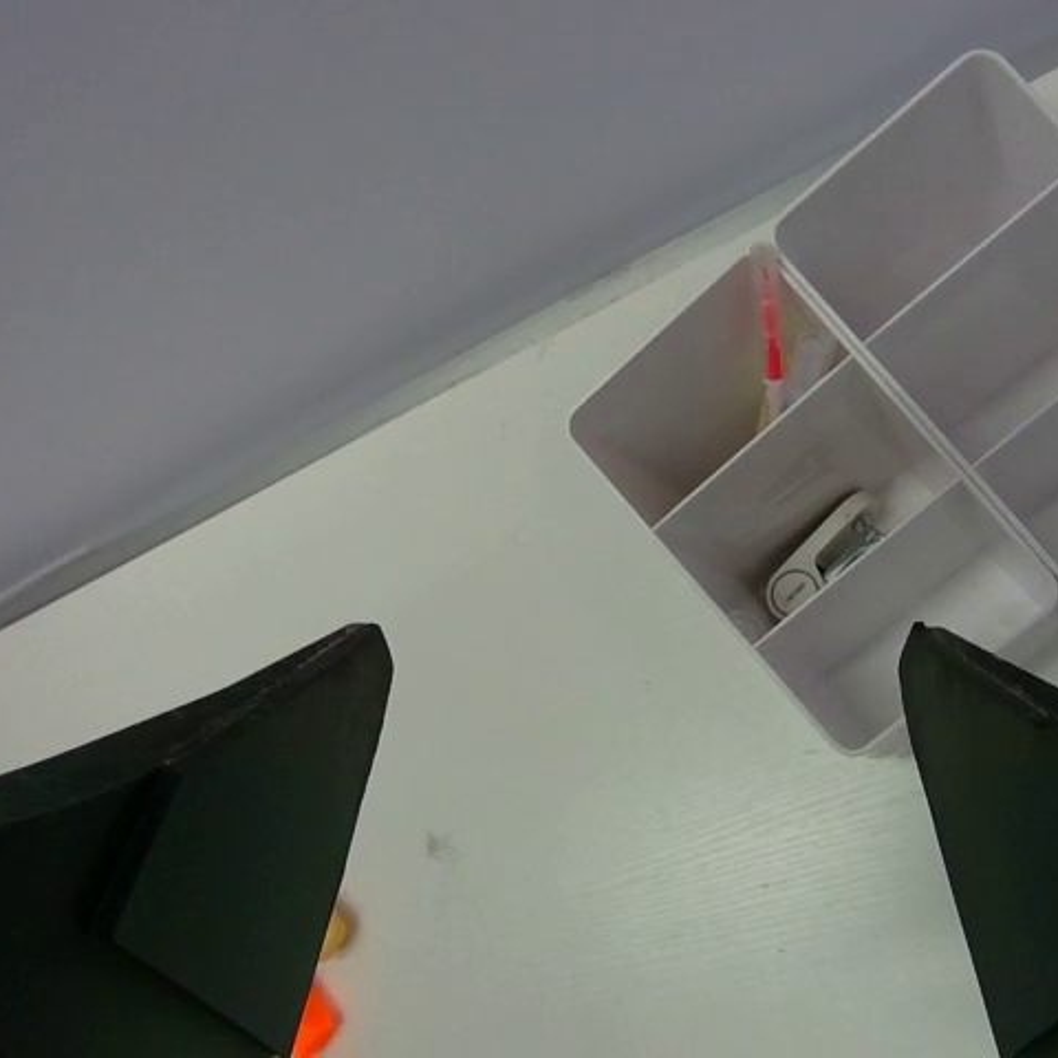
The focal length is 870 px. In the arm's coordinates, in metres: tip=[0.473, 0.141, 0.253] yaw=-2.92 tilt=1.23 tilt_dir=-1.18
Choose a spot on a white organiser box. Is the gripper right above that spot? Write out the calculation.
White organiser box: at (1006, 362)
Going straight down, the gripper lands at: (867, 737)
Gap right in the image ≈ 0.063 m
Gap up in the image ≈ 0.153 m
Image right, in the arm's axes = (cos(yaw), sin(yaw)) = (cos(-2.92), sin(-2.92)) = (-0.976, -0.220)
Image up, in the arm's axes = (-sin(yaw), cos(yaw)) = (0.220, -0.976)
Move = gap right × image right + gap up × image up = 0.063 × (-0.976, -0.220) + 0.153 × (0.220, -0.976) = (-0.028, -0.163) m
Target = tip + move = (0.473, 0.141) + (-0.028, -0.163) = (0.445, -0.022) m
Length of the move = √((-0.028)² + (-0.163)²) = 0.165 m
Lined up (within 0.02 m)? 0.165 ≥ 0.02, so no
